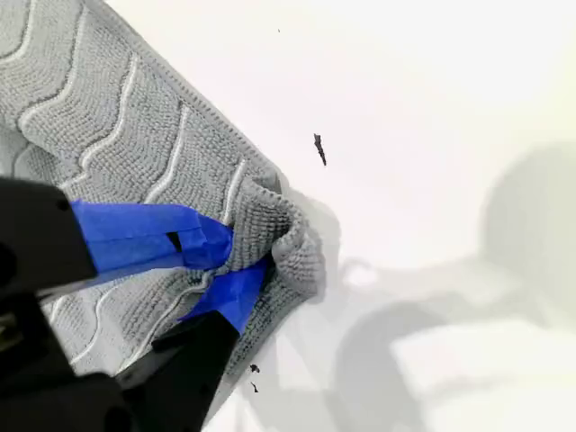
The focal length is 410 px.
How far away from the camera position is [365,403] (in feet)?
0.456

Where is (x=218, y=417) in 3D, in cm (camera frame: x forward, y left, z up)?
(17.3, 3.1, -8.6)

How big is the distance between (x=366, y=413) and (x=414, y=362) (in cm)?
2.9

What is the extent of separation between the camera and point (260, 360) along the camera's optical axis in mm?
151

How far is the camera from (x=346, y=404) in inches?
5.61

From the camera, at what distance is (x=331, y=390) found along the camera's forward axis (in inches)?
5.63

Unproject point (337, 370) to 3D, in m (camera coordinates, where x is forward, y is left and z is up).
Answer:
(0.139, -0.016, -0.053)

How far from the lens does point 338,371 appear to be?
13.9 centimetres

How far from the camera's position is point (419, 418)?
0.434 ft

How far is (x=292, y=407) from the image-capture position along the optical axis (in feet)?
0.504

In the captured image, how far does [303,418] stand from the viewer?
0.154 meters

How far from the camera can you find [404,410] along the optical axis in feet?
0.439

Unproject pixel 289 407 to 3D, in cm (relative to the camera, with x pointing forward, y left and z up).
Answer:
(15.4, 0.1, -7.3)
